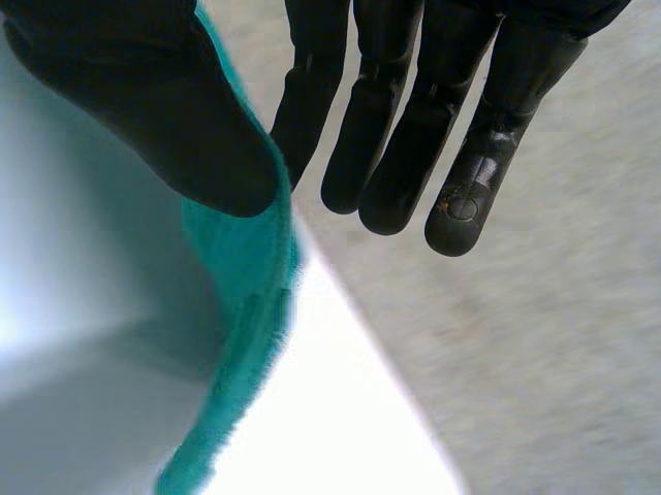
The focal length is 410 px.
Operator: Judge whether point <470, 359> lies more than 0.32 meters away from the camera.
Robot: Yes
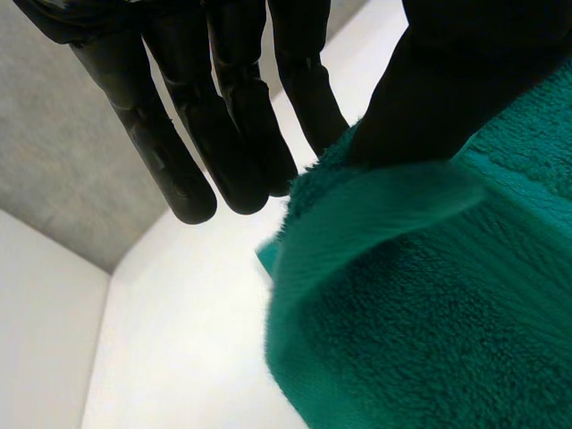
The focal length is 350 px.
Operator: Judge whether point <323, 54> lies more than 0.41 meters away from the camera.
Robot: Yes
